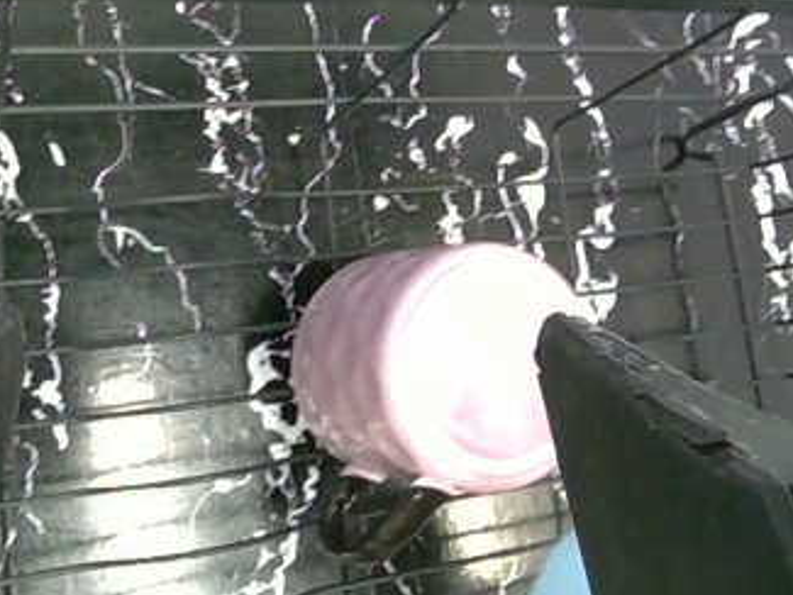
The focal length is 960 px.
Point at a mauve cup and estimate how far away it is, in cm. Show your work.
Location: (416, 369)
Edge pixels: (421, 249), (468, 493)
Apparent span = √((468 − 421)² + (493 − 249)²) = 248 px
Real span ≈ 8.1 cm
Distance from the camera = focal length × real span / apparent span = 960 × 8.1 / 248 = 31.4 cm
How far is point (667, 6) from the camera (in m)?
0.311
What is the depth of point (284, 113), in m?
0.420
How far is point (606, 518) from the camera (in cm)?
12.1
